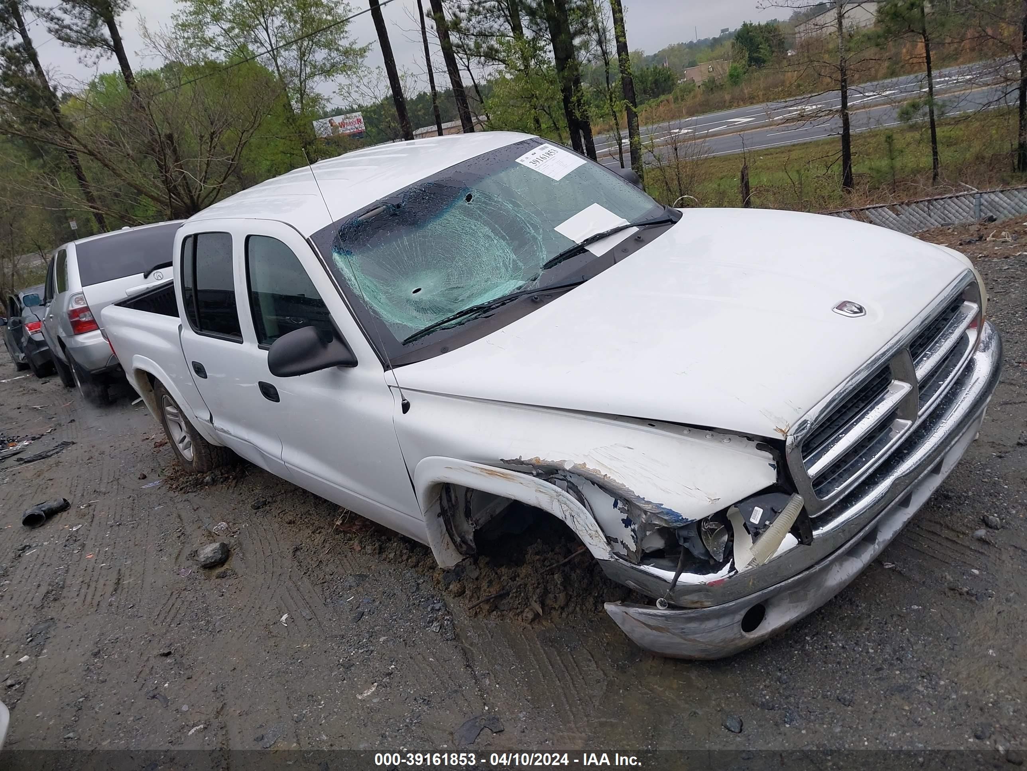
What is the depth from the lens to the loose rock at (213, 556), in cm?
418.4
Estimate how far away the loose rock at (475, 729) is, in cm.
253.9
